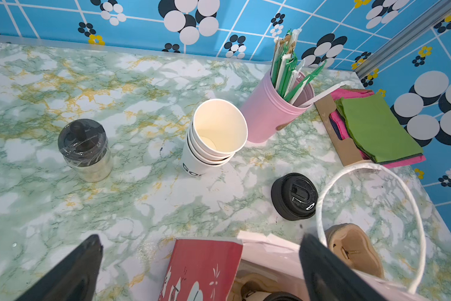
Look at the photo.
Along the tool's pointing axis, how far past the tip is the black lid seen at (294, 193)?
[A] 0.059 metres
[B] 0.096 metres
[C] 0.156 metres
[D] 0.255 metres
D
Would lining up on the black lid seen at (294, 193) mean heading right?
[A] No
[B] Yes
B
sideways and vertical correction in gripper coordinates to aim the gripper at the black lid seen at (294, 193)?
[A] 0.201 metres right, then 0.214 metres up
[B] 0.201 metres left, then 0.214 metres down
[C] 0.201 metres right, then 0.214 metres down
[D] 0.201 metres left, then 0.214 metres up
C
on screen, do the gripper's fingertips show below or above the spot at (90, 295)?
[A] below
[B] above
B
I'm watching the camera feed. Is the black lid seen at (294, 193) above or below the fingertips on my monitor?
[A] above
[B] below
A
